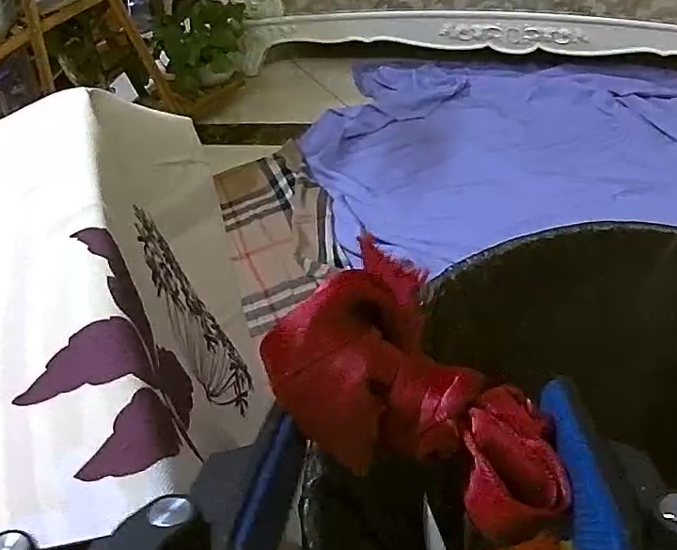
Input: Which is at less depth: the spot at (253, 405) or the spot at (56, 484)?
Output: The spot at (56, 484).
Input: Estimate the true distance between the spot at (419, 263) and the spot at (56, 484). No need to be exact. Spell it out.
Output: Nine hundred sixteen millimetres.
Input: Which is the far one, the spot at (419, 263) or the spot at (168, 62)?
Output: The spot at (168, 62).
